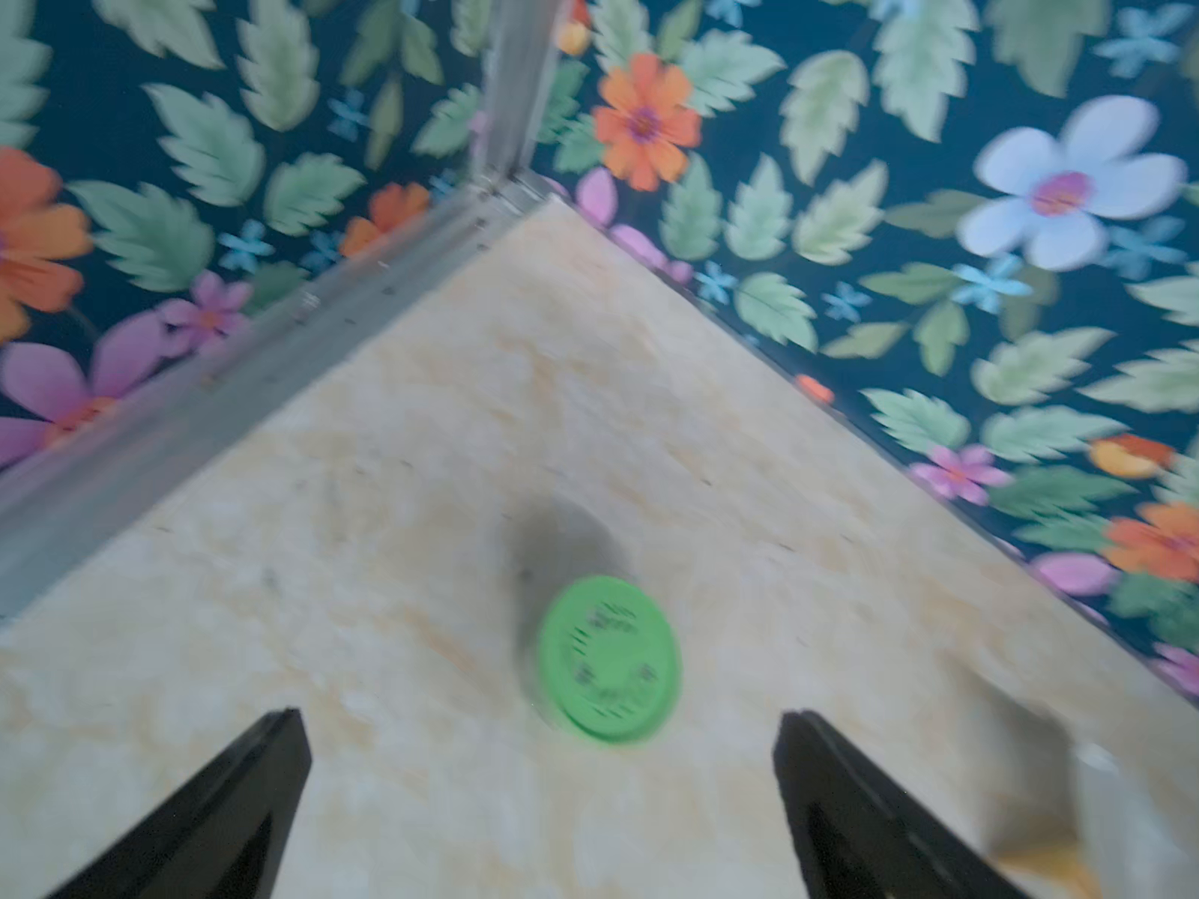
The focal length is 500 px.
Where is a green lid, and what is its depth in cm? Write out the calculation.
Location: (609, 658)
Opposite edges: (545, 617), (675, 703)
Apparent size = sqrt((675 - 545)**2 + (703 - 617)**2) = 156 px
Actual size ~ 6.8 cm
Distance = focal length * actual size / apparent size = 500 * 6.8 / 156 = 21.8 cm
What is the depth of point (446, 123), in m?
0.388
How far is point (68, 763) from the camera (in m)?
0.200
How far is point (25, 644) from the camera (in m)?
0.213
